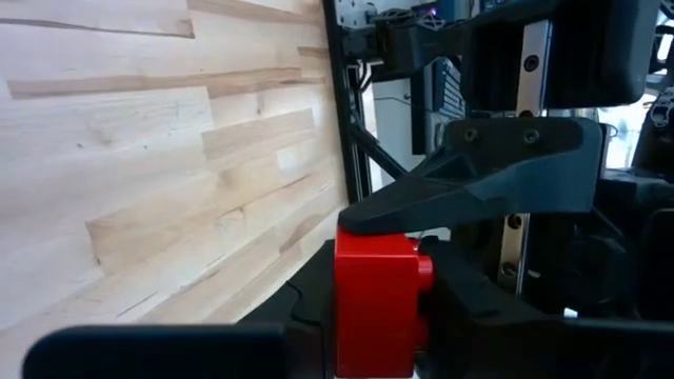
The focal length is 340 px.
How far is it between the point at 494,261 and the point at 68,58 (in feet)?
0.963

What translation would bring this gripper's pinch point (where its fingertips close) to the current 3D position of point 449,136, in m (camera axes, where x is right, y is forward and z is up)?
(0.035, 0.031, 0.042)

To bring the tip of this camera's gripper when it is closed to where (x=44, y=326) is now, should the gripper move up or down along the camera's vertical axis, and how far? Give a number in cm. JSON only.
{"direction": "down", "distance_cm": 6.9}

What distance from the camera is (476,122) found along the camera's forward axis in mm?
132

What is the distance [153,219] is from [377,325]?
0.875 ft

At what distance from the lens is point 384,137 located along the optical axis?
3.286ft

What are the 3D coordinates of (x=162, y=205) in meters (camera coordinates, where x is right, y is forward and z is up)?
(-0.155, 0.296, -0.011)

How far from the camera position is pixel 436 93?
3.152ft

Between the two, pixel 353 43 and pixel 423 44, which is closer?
pixel 423 44

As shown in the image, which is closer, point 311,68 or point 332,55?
point 311,68

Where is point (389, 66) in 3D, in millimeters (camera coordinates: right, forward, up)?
(78, 538, 199)

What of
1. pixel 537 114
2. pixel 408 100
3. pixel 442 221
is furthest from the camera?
pixel 408 100

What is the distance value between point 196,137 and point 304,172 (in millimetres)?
196

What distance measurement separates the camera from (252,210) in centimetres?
40.1

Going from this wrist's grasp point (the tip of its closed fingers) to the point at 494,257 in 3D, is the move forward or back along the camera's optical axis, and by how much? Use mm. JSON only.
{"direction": "forward", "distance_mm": 39}

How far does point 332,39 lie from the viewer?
55.7cm

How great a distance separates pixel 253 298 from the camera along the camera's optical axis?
404 millimetres

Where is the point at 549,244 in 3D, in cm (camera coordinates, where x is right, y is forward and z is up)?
(8.5, 13.7, -2.1)

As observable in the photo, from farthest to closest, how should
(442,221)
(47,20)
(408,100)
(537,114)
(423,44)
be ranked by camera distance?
(408,100)
(423,44)
(47,20)
(537,114)
(442,221)

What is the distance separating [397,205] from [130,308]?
0.268 meters

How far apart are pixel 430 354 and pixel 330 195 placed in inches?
19.53

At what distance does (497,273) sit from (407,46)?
43.7 cm

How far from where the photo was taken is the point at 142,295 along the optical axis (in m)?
0.281

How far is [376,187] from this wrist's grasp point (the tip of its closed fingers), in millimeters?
612

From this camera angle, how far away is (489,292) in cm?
7.0

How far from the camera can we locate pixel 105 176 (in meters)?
0.254
